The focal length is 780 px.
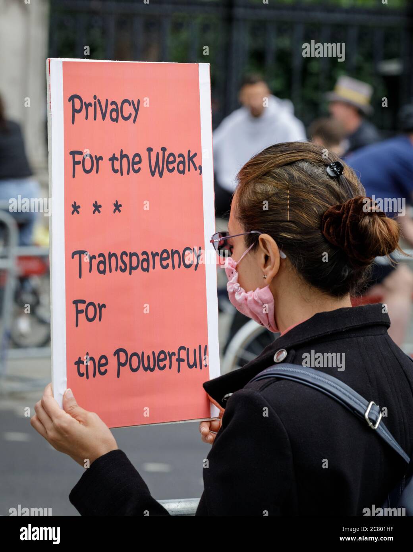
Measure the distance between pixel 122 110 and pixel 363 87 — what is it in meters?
6.50

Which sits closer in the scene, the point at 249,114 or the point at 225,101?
the point at 249,114

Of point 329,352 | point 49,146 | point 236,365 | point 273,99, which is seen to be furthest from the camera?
point 273,99

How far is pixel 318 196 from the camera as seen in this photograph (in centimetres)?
165

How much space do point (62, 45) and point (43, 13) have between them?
548 millimetres

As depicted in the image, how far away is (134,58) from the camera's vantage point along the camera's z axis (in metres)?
9.95

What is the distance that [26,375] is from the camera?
20.1 feet

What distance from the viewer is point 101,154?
1.89m

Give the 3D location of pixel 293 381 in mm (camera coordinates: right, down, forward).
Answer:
(170, 208, 1523)

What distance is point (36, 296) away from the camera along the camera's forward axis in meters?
6.93

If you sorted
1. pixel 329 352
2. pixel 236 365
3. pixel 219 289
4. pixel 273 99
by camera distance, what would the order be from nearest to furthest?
pixel 329 352
pixel 236 365
pixel 219 289
pixel 273 99

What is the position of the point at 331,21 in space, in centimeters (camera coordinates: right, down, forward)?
(167, -341, 1038)

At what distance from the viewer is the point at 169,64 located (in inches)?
78.0

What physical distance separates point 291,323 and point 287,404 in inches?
10.7

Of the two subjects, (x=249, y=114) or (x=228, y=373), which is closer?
(x=228, y=373)

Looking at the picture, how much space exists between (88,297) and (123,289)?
0.09 m

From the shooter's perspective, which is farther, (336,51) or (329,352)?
(336,51)

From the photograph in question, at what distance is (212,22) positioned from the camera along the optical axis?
10.4m

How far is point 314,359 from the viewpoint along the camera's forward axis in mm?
1581

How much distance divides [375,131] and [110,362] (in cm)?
894

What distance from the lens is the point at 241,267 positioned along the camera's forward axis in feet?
5.82

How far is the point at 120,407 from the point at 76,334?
0.21m

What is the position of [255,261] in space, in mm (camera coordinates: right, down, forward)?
(109, -33, 1727)
